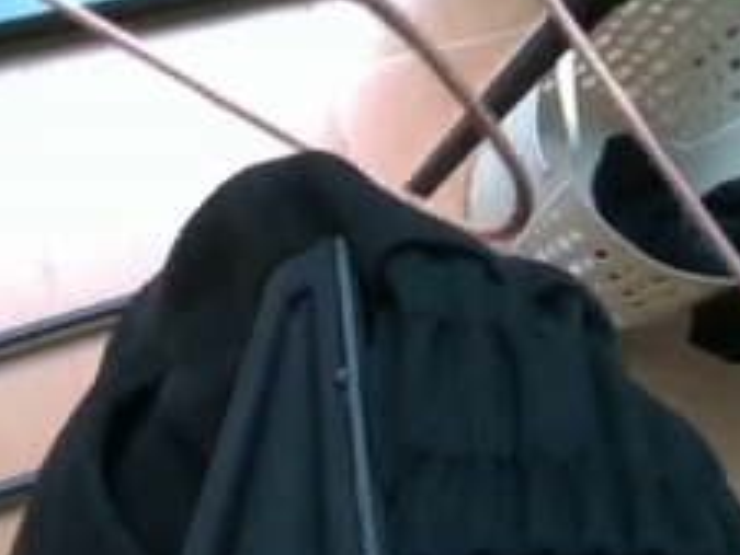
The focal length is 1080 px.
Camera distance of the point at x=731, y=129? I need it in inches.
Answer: 55.4 in
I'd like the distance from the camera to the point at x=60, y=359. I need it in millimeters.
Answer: 1208 mm
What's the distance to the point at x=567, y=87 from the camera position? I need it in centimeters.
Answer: 103.4 cm
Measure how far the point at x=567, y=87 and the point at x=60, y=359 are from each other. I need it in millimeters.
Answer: 630 mm
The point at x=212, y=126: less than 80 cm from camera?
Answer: no
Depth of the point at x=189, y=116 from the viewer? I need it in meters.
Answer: 1.347 m
